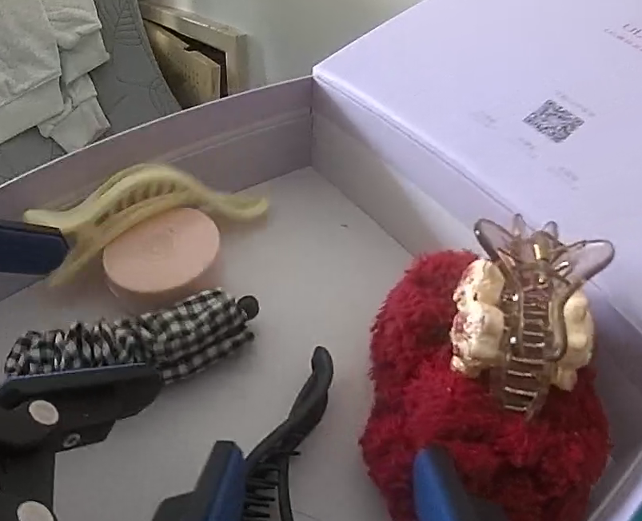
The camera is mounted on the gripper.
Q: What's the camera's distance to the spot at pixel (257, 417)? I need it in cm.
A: 17.0 cm
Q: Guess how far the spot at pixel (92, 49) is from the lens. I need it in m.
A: 0.666 m
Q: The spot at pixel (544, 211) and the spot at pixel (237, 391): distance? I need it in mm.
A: 131 mm
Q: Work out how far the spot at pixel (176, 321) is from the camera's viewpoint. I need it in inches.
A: 6.8 in
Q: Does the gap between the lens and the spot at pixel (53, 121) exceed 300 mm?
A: Yes
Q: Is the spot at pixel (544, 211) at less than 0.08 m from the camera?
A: No
